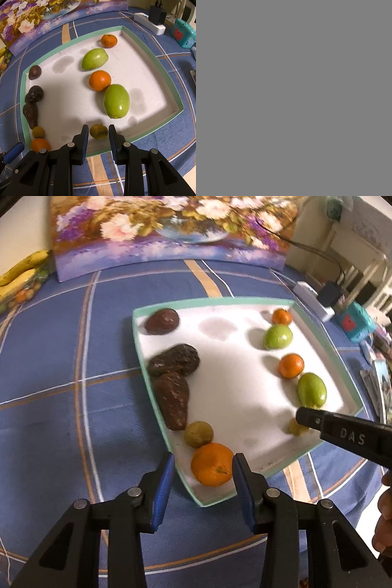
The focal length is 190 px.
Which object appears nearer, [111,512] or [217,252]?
[111,512]

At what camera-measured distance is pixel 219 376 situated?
0.214m

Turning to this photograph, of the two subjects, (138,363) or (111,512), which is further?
(138,363)

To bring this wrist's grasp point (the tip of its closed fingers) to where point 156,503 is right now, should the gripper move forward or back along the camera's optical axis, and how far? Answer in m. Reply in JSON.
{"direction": "back", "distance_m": 0.058}

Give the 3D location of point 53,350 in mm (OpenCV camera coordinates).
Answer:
(-200, -63, 199)

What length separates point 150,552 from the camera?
0.119 metres

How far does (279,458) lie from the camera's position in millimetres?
180

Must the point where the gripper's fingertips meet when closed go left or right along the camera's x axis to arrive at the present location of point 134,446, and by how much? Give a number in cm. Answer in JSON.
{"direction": "left", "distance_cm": 6.3}

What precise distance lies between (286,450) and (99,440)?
203 mm

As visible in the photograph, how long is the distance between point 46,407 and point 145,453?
0.447ft

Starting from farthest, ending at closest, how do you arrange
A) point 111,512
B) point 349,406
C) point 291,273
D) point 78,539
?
point 291,273
point 349,406
point 111,512
point 78,539

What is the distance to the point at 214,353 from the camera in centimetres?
22.8

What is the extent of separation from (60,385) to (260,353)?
0.264 m

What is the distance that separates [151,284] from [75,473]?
12.04 inches

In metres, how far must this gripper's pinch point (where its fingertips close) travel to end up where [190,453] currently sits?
0.044

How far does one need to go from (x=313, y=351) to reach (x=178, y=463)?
0.283m

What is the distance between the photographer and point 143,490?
0.076 m

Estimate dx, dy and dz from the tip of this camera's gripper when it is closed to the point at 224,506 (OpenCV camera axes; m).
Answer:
(0.023, 0.061, 0.022)

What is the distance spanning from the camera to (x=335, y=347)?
0.297 meters

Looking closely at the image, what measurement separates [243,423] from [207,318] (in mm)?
160

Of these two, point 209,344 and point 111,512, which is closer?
point 111,512

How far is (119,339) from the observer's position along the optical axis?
221 mm

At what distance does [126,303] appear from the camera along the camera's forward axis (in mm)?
251

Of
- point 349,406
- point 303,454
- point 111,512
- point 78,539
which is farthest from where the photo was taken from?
point 349,406

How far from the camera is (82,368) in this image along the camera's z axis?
0.195 m

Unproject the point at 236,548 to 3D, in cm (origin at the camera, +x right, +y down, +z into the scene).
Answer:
(3.8, 14.9, 12.8)

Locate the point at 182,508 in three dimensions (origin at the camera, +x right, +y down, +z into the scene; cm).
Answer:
(-1.3, 10.6, 14.5)
